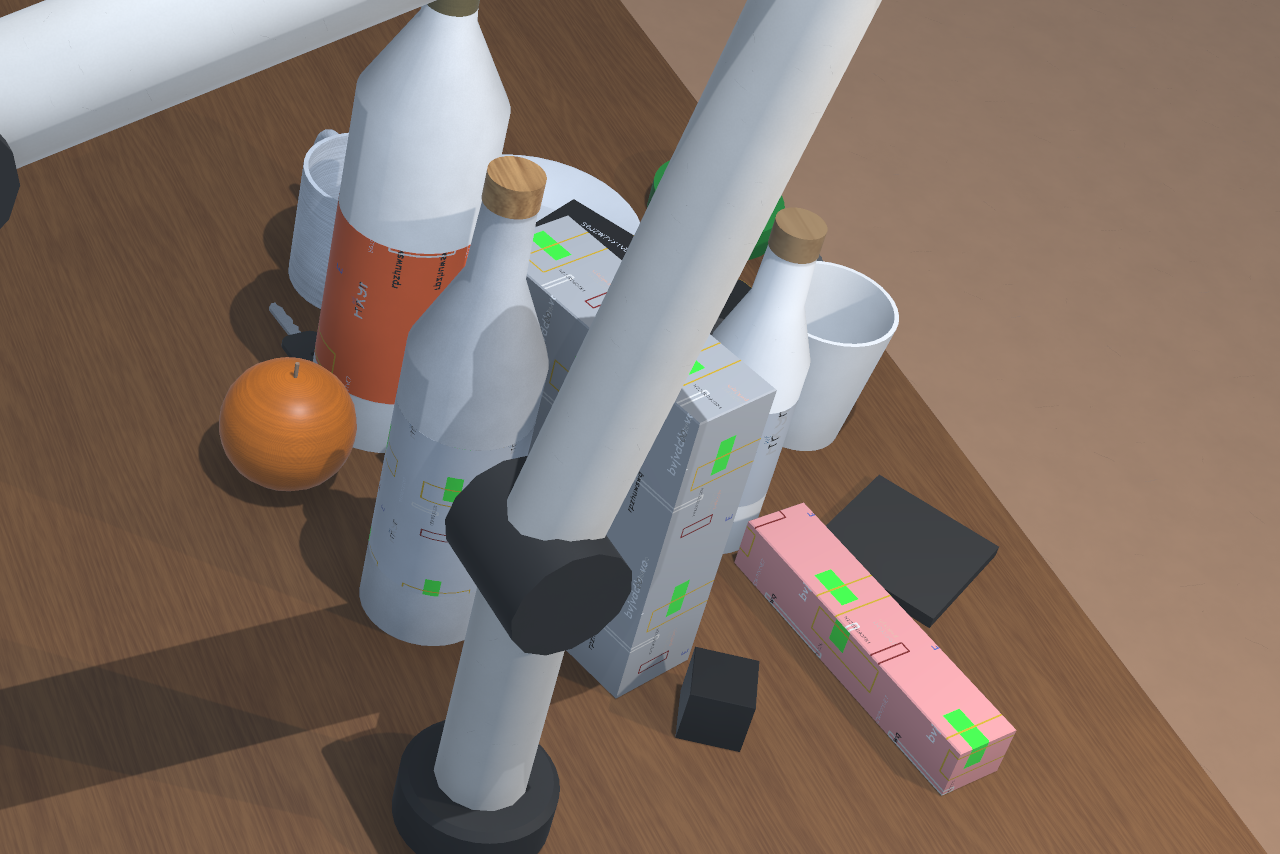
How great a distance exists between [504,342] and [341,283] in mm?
207

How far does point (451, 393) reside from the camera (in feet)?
3.83

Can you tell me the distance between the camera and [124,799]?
1160mm

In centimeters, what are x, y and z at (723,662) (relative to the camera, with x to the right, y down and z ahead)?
(4.7, 13.2, 127.3)

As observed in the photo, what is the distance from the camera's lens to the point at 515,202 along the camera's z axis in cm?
111.6

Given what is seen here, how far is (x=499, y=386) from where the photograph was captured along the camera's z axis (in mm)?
1169

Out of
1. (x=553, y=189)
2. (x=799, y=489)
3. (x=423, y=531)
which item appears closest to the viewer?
(x=423, y=531)

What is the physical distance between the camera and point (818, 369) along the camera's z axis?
143.1 cm

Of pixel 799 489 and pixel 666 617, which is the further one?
pixel 799 489

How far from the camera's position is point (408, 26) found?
1.25 meters

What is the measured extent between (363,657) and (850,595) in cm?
28.8

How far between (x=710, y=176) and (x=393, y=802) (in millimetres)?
416

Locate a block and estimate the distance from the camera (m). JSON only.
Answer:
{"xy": [717, 699], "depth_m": 1.251}

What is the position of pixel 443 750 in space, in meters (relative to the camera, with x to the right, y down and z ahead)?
(-0.100, 0.164, 1.154)

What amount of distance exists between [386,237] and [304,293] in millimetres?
214

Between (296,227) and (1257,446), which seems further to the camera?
(1257,446)

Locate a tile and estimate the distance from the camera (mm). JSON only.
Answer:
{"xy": [911, 548], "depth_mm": 1426}

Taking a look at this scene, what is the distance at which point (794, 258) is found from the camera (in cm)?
126.8

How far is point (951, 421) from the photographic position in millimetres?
2751
